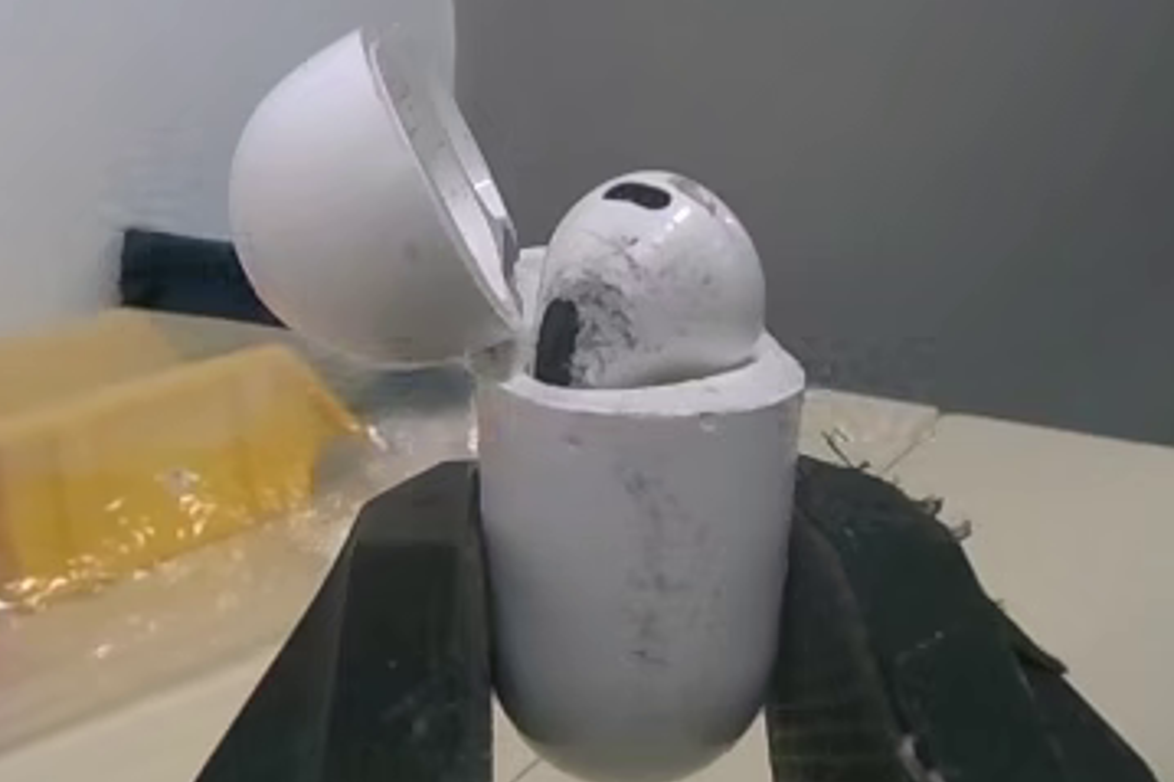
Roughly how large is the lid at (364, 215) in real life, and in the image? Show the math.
Actual size ≈ 1.9 cm
Opposite edges: (299, 70), (431, 362)
Size in the image = √((431 − 299)² + (362 − 70)²) = 320 px
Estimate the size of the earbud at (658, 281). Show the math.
Actual size ≈ 1.4 cm
Opposite edges: (541, 281), (763, 281)
Size in the image = 763 − 541 = 222 px
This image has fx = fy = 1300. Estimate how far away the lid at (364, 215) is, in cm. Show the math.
Distance from the camera = focal length × actual size ÷ size in the image = 1300 × 1.9 ÷ 320 = 7.7 cm
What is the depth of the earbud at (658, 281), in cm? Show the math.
Distance from the camera = focal length × actual size ÷ size in the image = 1300 × 1.4 ÷ 222 = 8.2 cm
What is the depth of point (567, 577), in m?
0.078
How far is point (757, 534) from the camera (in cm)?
7.8
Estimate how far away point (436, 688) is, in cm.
6.8
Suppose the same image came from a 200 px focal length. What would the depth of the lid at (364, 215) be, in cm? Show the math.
Distance from the camera = focal length × actual size ÷ size in the image = 200 × 1.9 ÷ 320 = 1.2 cm
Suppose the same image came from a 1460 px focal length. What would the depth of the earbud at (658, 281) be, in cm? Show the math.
Distance from the camera = focal length × actual size ÷ size in the image = 1460 × 1.4 ÷ 222 = 9.2 cm
